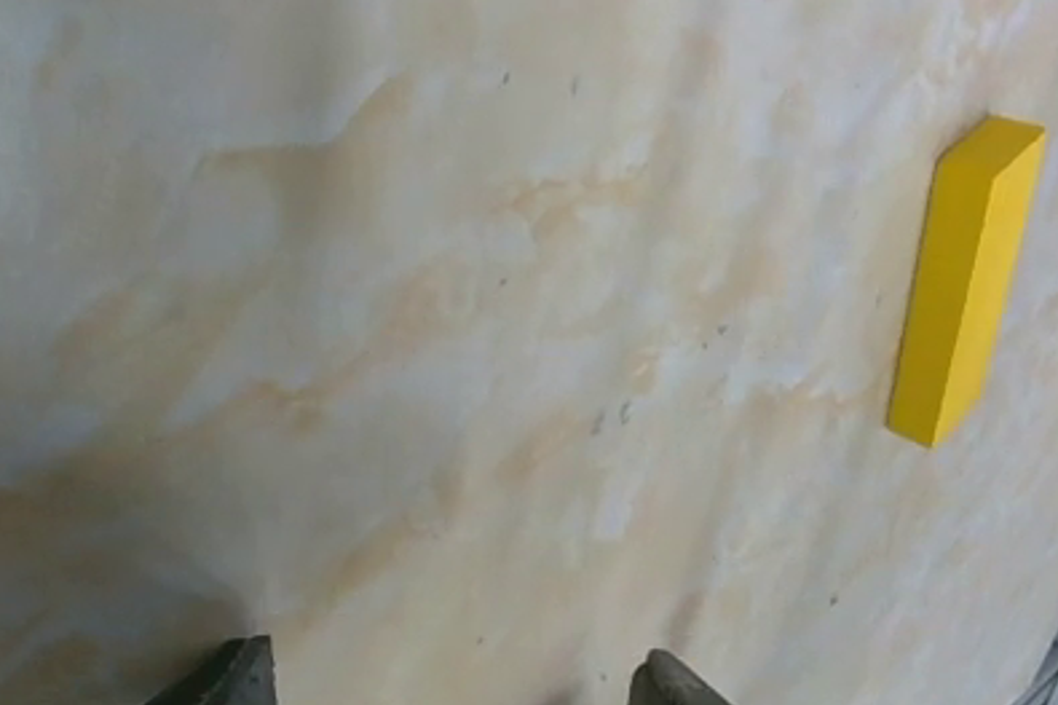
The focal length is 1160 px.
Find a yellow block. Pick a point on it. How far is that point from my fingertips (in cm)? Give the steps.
Where the fingertips would meet: at (442, 679), depth ≈ 14.9 cm
Yellow block: at (987, 167), depth ≈ 24.3 cm
Ahead = object depth - fingertip depth = 24.3 - 14.9 = 9.4 cm
Right of the fingertips ≈ 11.5 cm
Down from the fingertips ≈ -9.6 cm
Distance = √(ahead² + right² + down²) = √(9.4² + 11.5² + (-9.6)²) = 17.7 cm
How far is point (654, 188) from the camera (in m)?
0.173
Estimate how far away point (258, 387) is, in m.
0.132
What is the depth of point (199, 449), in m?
0.130
